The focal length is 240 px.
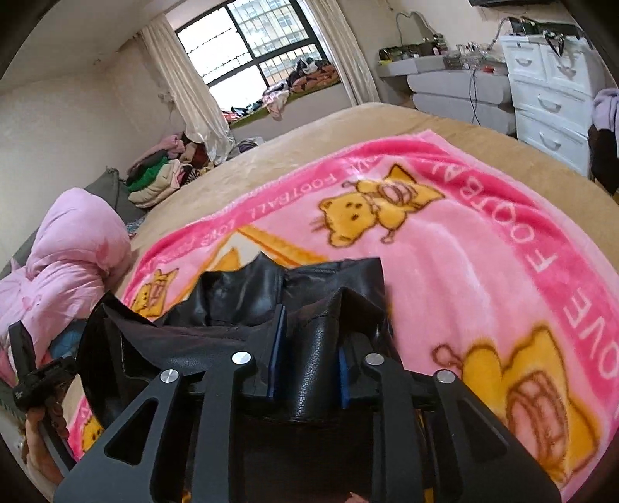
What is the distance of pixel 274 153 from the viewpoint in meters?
1.082

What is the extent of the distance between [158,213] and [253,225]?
1294mm

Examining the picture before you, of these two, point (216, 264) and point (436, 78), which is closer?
point (216, 264)

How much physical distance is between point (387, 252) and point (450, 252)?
0.084 meters

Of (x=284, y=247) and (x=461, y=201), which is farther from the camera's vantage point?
(x=284, y=247)

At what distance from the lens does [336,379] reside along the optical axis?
0.081 meters

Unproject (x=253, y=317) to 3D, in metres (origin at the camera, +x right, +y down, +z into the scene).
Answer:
(-0.067, 0.079, 0.284)

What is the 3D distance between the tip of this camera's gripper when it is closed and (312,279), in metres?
0.173

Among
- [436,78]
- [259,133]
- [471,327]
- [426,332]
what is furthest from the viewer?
[259,133]

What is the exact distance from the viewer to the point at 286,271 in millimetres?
340

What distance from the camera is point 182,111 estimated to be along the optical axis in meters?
2.004

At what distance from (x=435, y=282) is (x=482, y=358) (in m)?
0.102

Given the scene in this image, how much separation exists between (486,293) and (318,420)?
0.210m

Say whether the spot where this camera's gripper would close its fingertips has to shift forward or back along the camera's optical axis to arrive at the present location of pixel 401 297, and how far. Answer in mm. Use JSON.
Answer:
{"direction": "forward", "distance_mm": 111}

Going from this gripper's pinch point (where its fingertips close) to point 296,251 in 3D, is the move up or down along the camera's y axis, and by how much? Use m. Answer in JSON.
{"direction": "up", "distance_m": 0.041}

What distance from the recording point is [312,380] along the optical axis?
0.256ft

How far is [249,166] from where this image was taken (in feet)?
3.628

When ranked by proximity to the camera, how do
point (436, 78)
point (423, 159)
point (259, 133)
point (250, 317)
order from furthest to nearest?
1. point (259, 133)
2. point (436, 78)
3. point (423, 159)
4. point (250, 317)

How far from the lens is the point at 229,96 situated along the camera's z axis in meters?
2.611

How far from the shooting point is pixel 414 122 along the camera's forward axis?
68.1cm

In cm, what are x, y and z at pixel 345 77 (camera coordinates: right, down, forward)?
(40.9, -189.2, 200.1)

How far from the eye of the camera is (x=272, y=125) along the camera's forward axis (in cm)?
245.3

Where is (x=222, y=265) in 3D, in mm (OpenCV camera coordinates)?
(-174, 23, 467)

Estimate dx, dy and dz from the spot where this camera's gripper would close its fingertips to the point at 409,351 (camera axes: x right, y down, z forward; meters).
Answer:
(0.094, 0.054, 0.065)

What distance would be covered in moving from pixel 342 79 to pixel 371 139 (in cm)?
199.2

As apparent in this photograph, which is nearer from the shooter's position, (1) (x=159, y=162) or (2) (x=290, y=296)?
(2) (x=290, y=296)

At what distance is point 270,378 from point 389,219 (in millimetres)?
317
